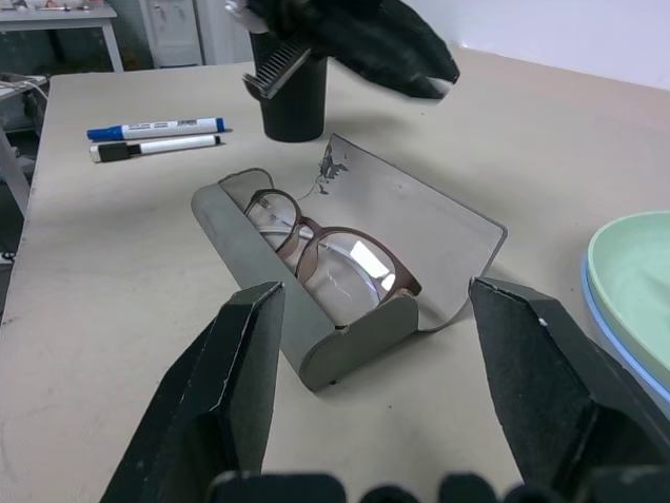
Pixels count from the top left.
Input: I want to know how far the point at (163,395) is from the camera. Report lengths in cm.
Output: 6
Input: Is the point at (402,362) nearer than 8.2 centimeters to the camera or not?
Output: Nope
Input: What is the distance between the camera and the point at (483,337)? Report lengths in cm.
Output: 10
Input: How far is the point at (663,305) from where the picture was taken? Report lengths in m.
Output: 0.20
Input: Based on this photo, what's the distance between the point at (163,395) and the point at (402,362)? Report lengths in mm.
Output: 133
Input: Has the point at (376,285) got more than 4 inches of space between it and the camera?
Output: Yep
